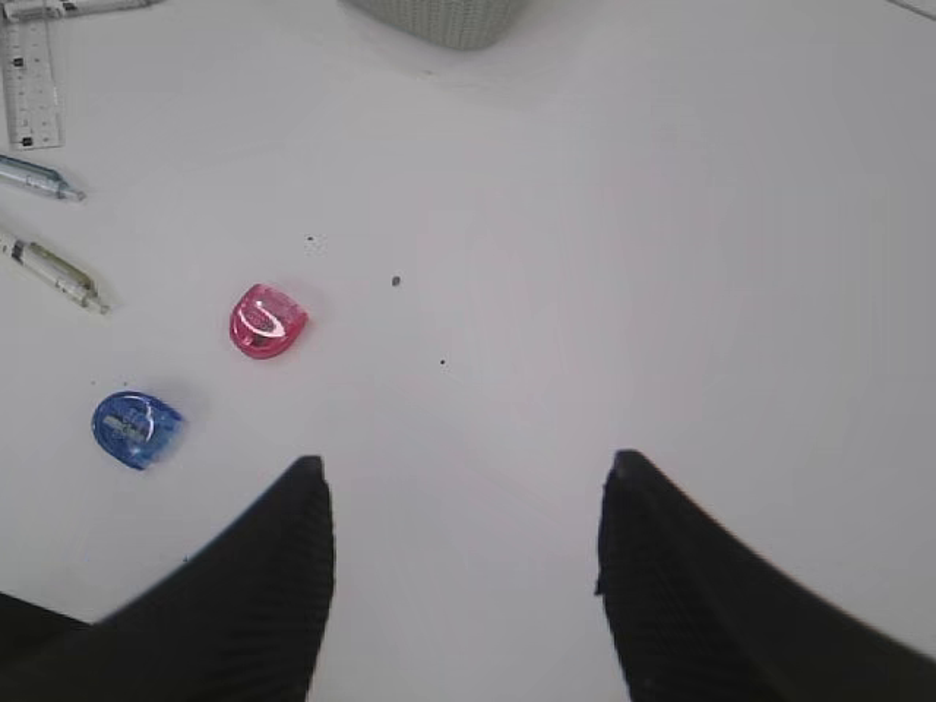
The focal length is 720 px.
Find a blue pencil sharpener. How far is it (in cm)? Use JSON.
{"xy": [138, 427], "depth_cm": 39.2}
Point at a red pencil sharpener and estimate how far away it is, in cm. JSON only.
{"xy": [268, 321], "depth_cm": 41.2}
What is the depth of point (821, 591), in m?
0.438
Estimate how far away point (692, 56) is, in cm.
50.7
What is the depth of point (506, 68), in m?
0.487
